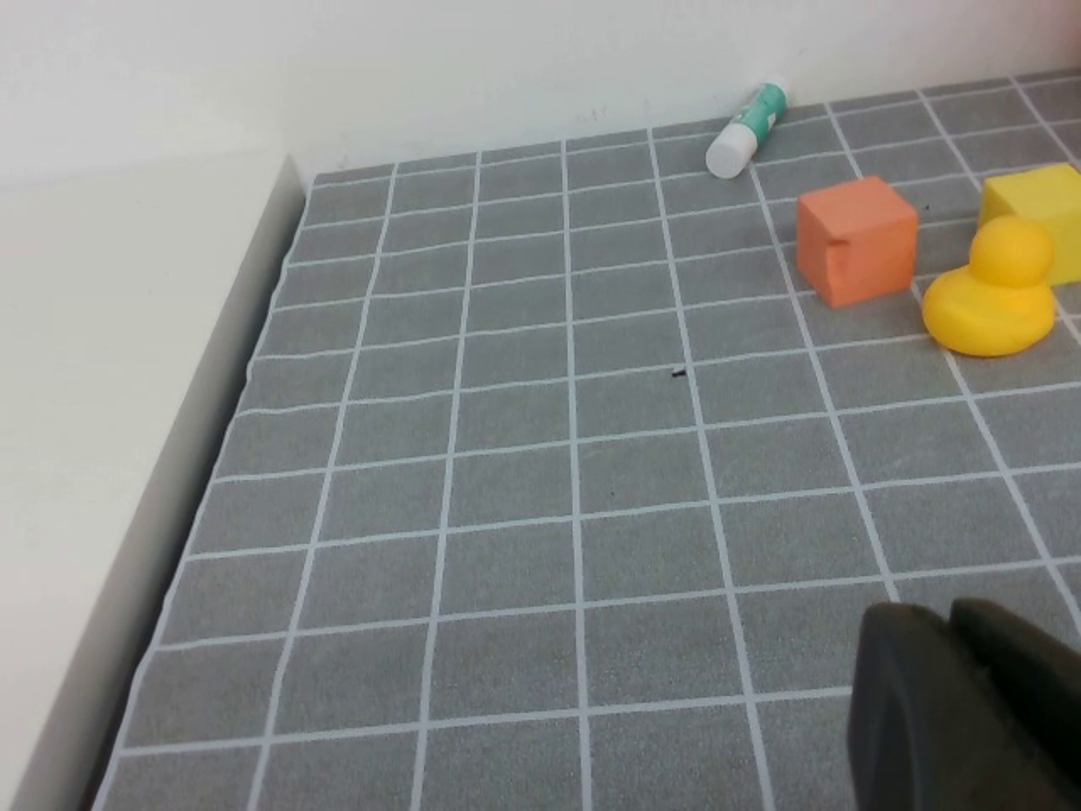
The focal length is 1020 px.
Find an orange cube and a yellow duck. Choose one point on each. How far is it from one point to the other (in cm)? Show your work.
Orange cube: pixel (857, 227), depth ≈ 43.5 cm
Yellow duck: pixel (988, 308), depth ≈ 40.7 cm
Difference in the image plane ≈ 5.7 cm
Depth difference = 43.5 − 40.7 = 2.8 cm
Distance = √(difference in the image plane² + depth difference²) = √(5.7² + 2.8²) = 6.4 cm
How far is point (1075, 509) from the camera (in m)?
0.349
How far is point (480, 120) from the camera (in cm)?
64.0
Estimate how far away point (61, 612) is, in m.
0.381
